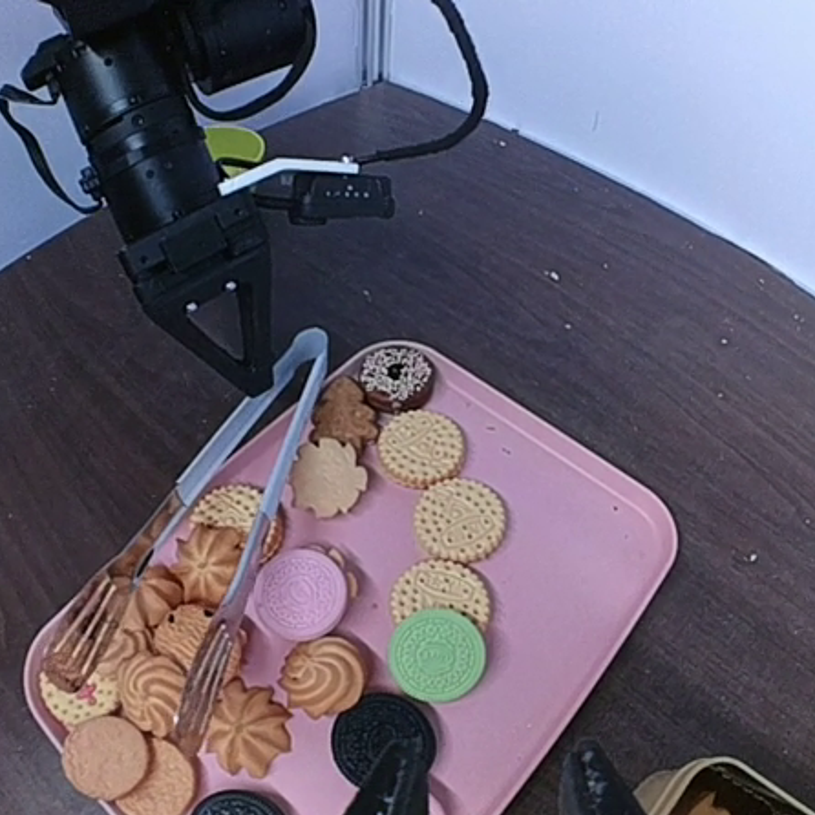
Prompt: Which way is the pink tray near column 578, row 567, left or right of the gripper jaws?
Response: Right

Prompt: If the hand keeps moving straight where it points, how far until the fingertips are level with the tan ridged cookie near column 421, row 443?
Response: 0.247 meters

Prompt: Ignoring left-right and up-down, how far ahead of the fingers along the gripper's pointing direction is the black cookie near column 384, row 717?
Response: 0.117 meters

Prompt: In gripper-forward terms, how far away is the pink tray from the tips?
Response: 0.200 meters

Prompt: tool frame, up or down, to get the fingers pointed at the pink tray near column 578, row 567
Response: Down

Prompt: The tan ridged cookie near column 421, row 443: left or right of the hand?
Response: Left

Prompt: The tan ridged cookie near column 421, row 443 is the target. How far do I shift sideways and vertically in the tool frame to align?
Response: 0.037 meters left and 0.054 meters down

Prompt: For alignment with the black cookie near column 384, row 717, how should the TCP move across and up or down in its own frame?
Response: 0.046 meters left and 0.127 meters down

